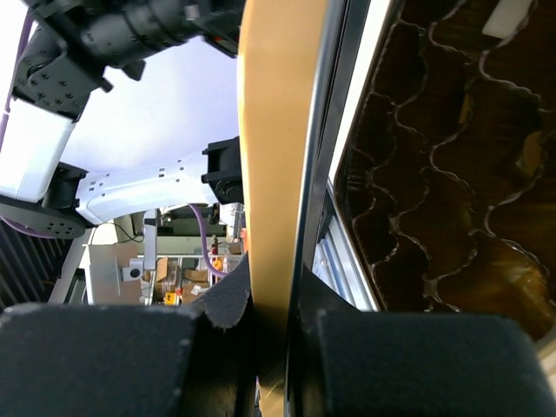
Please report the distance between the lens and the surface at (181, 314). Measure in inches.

I'd say 1.4 in.

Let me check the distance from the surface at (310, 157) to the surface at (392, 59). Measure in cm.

Estimated: 18.2 cm.

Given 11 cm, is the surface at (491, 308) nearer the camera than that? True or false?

false

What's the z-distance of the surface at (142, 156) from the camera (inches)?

Somewhere near 30.9 in.

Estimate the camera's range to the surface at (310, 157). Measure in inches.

About 2.4 in from the camera.

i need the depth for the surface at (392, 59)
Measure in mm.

About 210 mm from the camera.

